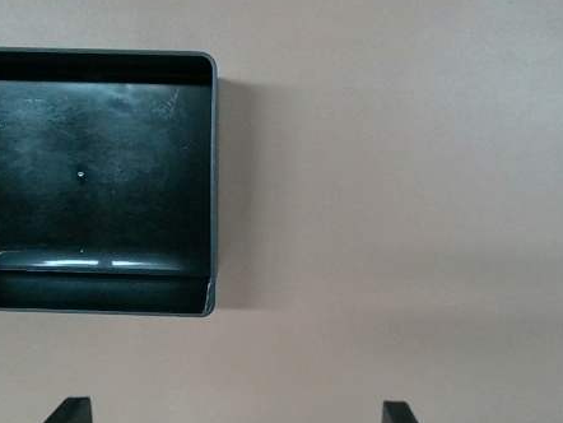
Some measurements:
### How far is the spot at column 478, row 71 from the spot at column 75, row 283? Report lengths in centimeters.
roughly 48.9 cm

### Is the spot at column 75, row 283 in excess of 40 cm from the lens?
yes

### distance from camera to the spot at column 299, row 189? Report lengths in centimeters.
The camera is 55.3 cm from the spot at column 299, row 189.

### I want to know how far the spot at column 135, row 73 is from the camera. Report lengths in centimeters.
Somewhere near 51.2 cm.

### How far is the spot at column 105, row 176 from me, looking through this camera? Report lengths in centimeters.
About 54.1 cm.

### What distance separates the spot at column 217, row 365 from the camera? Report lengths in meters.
It's about 0.587 m away.

